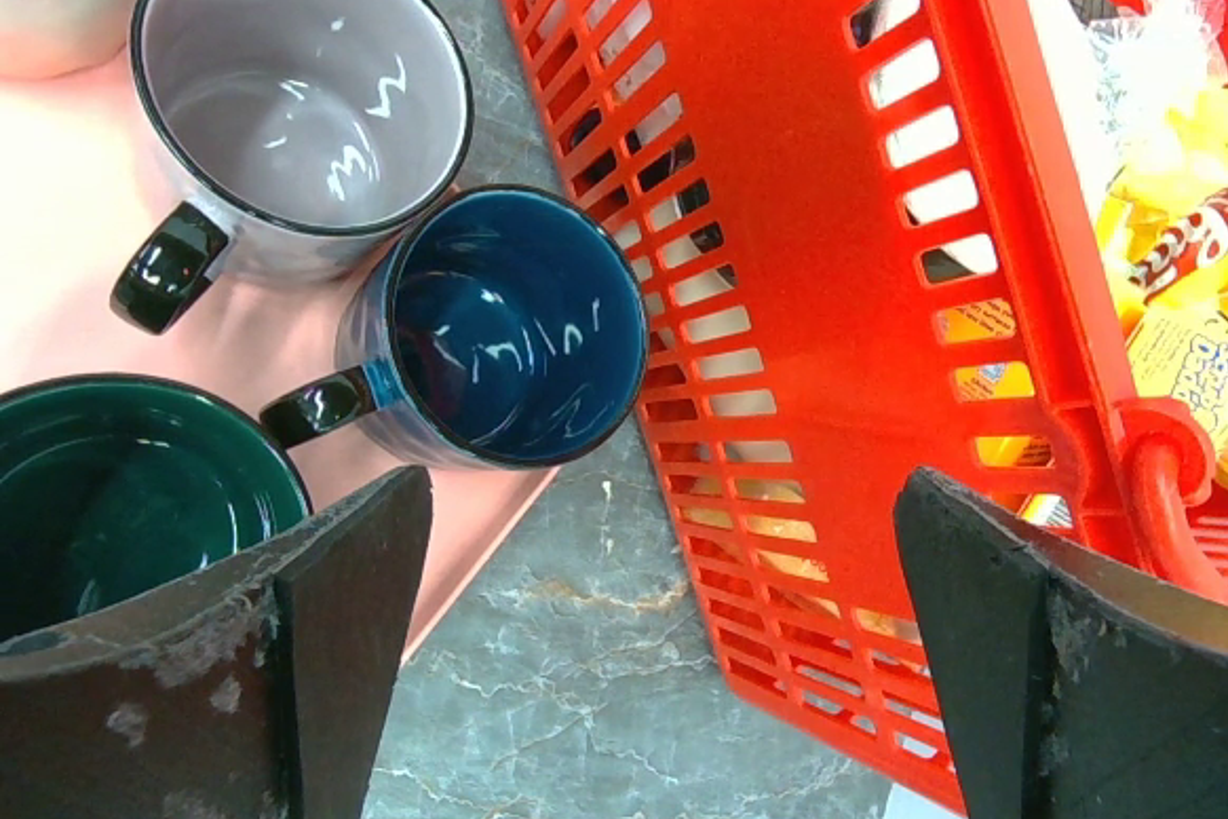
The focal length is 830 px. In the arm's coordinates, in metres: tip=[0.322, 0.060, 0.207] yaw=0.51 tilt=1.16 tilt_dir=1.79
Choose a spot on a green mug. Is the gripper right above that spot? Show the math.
Green mug: pixel (138, 480)
Going straight down, the gripper lands at: (374, 520)
Gap right in the picture ~ -0.077 m
Gap up in the picture ~ 0.011 m
Picture right, in the arm's axes = (cos(yaw), sin(yaw)) = (cos(0.51), sin(0.51)) = (0.873, 0.488)
Picture up, in the arm's axes = (-sin(yaw), cos(yaw)) = (-0.488, 0.873)
Move = gap right * picture right + gap up * picture up = -0.077 * (0.873, 0.488) + 0.011 * (-0.488, 0.873) = (-0.073, -0.028) m
Goal = tip + move = (0.322, 0.060) + (-0.073, -0.028) = (0.249, 0.032) m
Length of the move = sqrt((-0.073)**2 + (-0.028)**2) = 0.078 m
Lined up (within 0.02 m)? 0.078 >= 0.02, so no
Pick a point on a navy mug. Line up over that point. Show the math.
Navy mug: pixel (494, 338)
Going straight down, the gripper lands at: (374, 520)
Gap right in the picture ~ 0.040 m
Gap up in the picture ~ 0.072 m
Picture right, in the arm's axes = (cos(yaw), sin(yaw)) = (cos(0.51), sin(0.51)) = (0.873, 0.488)
Picture up, in the arm's axes = (-sin(yaw), cos(yaw)) = (-0.488, 0.873)
Move = gap right * picture right + gap up * picture up = 0.040 * (0.873, 0.488) + 0.072 * (-0.488, 0.873) = (0.000, 0.082) m
Goal = tip + move = (0.322, 0.060) + (0.000, 0.082) = (0.322, 0.142) m
Length of the move = sqrt(0.000**2 + 0.082**2) = 0.082 m
Lined up to begin with (within 0.02 m)? 0.082 >= 0.02, so no
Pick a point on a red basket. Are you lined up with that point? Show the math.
Red basket: pixel (682, 11)
Going straight down, the gripper lands at: (374, 520)
Gap right in the picture ~ 0.050 m
Gap up in the picture ~ 0.152 m
Picture right, in the arm's axes = (cos(yaw), sin(yaw)) = (cos(0.51), sin(0.51)) = (0.873, 0.488)
Picture up, in the arm's axes = (-sin(yaw), cos(yaw)) = (-0.488, 0.873)
Move = gap right * picture right + gap up * picture up = 0.050 * (0.873, 0.488) + 0.152 * (-0.488, 0.873) = (-0.031, 0.157) m
Goal = tip + move = (0.322, 0.060) + (-0.031, 0.157) = (0.291, 0.217) m
Length of the move = sqrt((-0.031)**2 + 0.157**2) = 0.160 m
Lined up (within 0.02 m)? 0.160 >= 0.02, so no
